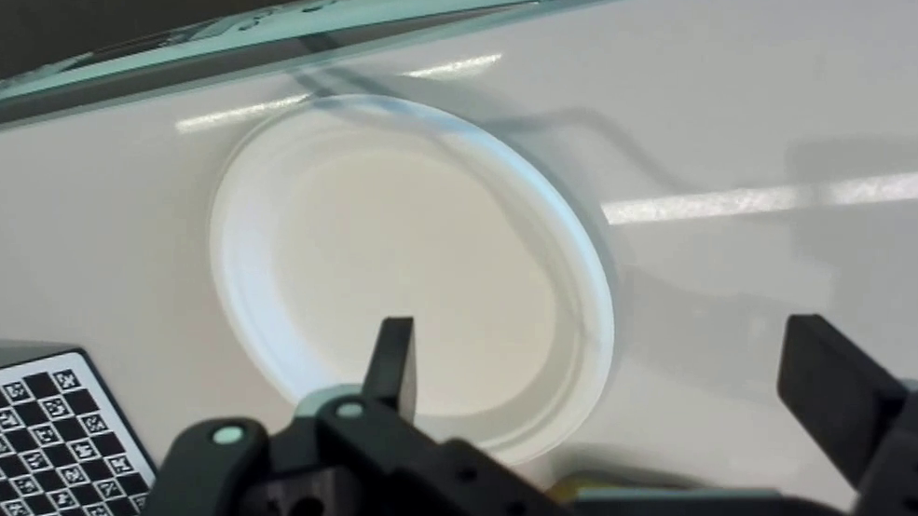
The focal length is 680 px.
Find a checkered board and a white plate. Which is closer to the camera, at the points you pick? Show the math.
Checkered board: at (12, 469), depth ≈ 52.2 cm
White plate: at (422, 266), depth ≈ 35.4 cm
Comparison: 35.4 < 52.2
Closer to the camera: white plate
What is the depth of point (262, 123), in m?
0.343
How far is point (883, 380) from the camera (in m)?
0.126
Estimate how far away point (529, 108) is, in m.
0.297
